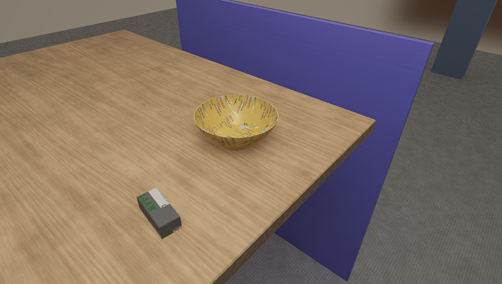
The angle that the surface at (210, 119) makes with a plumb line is 39°.
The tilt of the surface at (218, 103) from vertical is 25°.
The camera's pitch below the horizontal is 36°.
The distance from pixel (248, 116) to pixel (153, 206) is 0.274 m.
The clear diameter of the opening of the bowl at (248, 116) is 0.148 m.
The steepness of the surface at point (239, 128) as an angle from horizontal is 0°.
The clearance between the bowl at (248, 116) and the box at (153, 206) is 0.120 m.
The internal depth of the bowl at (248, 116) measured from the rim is 0.049 m.
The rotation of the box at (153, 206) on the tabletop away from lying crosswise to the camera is 50°.
